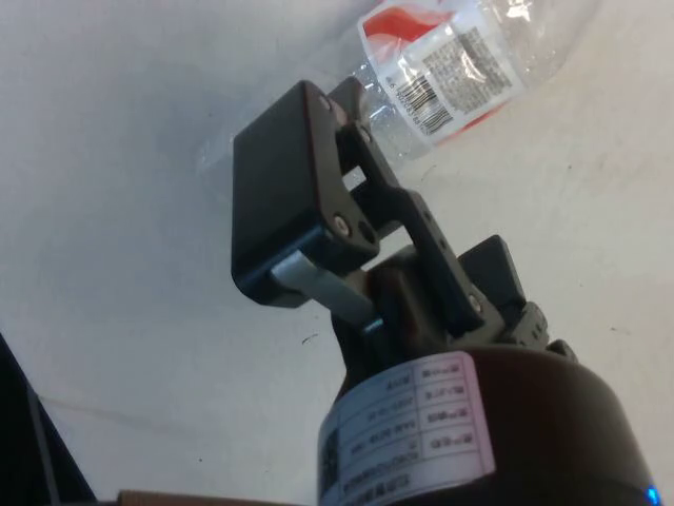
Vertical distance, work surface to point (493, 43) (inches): 2.4
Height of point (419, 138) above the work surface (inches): 2.5
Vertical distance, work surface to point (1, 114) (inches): 0.0
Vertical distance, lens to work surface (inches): 12.0
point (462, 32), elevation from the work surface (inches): 2.2
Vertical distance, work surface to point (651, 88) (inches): 0.0
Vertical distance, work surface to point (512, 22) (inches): 2.2
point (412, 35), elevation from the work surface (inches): 2.1
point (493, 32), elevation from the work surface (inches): 2.3
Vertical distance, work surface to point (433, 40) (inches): 2.2
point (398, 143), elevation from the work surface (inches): 2.5
